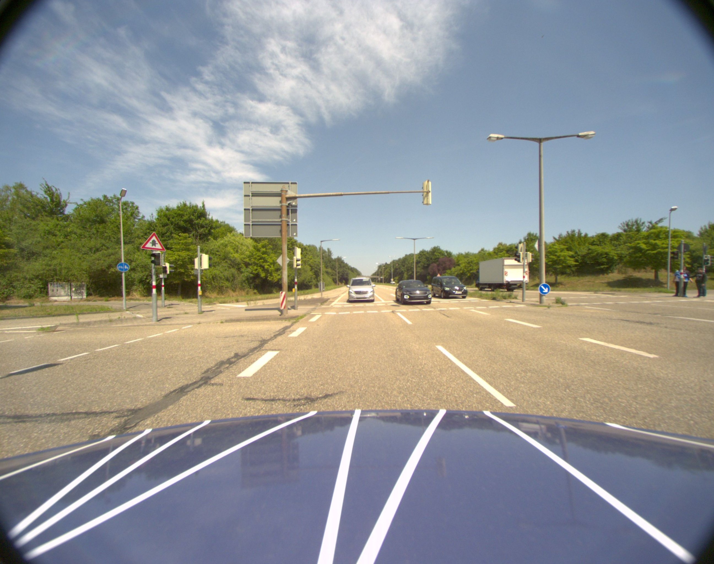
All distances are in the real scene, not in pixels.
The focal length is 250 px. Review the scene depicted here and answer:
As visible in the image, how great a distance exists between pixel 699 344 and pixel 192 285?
3310 cm

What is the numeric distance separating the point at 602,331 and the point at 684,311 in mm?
7629

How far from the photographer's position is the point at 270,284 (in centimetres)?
3770

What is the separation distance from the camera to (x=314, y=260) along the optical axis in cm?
5256

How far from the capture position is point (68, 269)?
20.5m

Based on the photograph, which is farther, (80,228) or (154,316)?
(80,228)

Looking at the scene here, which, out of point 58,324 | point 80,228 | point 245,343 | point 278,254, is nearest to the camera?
point 245,343

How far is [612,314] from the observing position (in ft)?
33.5

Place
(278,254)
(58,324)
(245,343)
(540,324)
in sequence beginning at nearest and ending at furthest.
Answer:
1. (245,343)
2. (540,324)
3. (58,324)
4. (278,254)

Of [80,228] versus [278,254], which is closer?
[80,228]

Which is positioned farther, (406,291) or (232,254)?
(232,254)

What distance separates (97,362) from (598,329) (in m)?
13.2

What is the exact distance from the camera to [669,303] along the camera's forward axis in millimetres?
13528

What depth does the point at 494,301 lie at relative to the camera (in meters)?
17.0

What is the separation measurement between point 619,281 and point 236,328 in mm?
44517

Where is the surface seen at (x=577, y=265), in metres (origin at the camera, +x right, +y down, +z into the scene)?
(33.00, -2.94, 37.71)

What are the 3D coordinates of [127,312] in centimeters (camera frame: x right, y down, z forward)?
(-1475, 176, 1605)

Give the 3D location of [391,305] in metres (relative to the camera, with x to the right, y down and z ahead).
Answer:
(2.14, 1.37, 16.54)

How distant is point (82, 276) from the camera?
2070 centimetres

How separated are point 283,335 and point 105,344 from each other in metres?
5.04

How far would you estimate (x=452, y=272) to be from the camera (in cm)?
6959

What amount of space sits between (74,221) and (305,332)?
119 ft

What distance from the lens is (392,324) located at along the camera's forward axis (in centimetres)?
962
